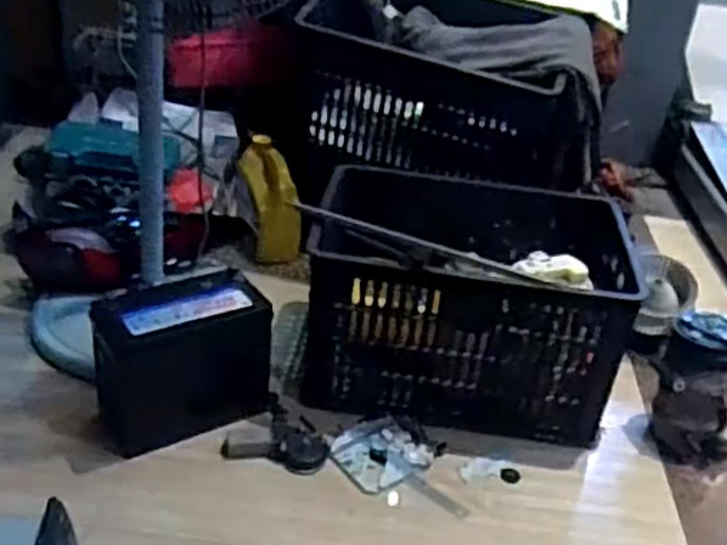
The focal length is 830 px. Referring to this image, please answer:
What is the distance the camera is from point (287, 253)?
1.767 metres

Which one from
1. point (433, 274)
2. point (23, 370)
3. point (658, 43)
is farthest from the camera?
point (658, 43)

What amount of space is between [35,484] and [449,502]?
1.941ft

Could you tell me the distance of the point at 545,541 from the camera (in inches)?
45.35

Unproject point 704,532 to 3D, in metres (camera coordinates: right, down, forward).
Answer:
(0.495, 0.378, 1.209)

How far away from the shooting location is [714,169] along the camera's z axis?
2.045 m

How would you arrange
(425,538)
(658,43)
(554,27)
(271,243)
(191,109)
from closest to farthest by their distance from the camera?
1. (425,538)
2. (554,27)
3. (271,243)
4. (191,109)
5. (658,43)

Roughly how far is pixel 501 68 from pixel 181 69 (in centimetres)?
83.8

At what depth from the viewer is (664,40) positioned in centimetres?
221.5

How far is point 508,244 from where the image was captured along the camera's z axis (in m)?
1.541

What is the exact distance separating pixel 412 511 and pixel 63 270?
0.813 metres

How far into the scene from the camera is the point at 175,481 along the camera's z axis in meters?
1.196

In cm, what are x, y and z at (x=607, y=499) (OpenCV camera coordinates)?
(36.5, 34.0, 124.9)

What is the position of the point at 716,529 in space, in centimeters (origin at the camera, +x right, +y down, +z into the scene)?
(51.5, 37.6, 121.6)

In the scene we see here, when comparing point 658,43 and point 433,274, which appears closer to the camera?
point 433,274

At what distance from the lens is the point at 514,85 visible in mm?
1502

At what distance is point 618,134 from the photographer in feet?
7.616

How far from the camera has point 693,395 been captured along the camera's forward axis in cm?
129.0

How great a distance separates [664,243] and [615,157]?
1.199 feet

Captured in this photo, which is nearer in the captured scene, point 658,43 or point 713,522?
point 713,522

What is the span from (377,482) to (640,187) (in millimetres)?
1461

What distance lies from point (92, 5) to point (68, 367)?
1.047 meters
